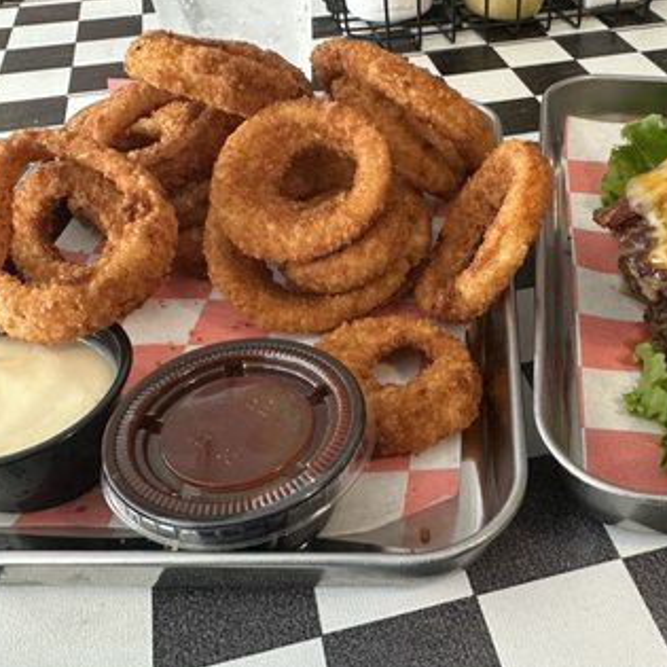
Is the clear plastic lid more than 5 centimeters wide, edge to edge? yes
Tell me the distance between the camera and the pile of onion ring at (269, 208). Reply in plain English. 37.1 centimeters from the camera.
